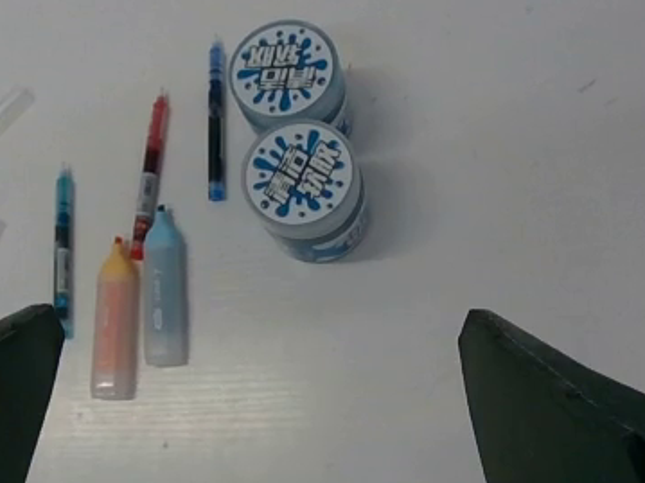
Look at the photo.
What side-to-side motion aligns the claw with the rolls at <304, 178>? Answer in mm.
16 mm right
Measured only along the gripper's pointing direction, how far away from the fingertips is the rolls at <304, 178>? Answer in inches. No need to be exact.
~7 in
